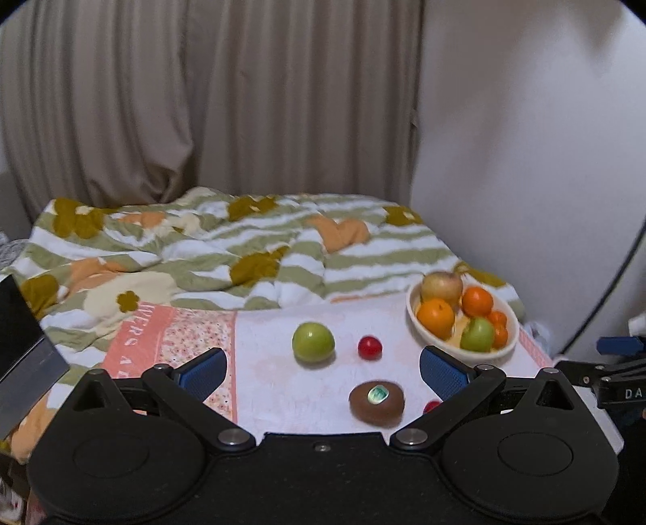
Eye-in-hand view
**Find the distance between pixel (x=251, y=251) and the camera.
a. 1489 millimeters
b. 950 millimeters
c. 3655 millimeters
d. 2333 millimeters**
b

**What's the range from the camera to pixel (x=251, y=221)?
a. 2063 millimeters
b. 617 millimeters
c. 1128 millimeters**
c

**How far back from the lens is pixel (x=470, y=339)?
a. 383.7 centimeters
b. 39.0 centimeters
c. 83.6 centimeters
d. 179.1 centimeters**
b

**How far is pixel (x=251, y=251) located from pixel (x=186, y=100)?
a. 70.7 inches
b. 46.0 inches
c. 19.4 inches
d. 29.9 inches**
d

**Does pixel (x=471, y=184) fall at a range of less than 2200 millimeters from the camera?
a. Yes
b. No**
a

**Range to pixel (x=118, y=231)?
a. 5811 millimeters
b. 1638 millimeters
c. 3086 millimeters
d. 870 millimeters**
d

